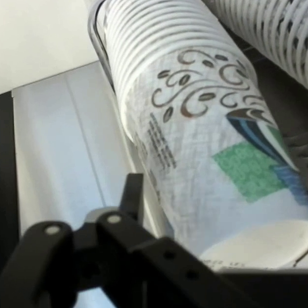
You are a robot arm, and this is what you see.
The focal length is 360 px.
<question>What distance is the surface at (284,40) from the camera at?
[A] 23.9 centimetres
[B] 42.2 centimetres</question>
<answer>A</answer>
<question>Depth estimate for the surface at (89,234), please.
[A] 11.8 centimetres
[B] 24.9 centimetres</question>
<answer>A</answer>
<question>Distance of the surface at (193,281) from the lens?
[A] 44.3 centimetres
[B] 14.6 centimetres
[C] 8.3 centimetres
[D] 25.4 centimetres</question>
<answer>C</answer>
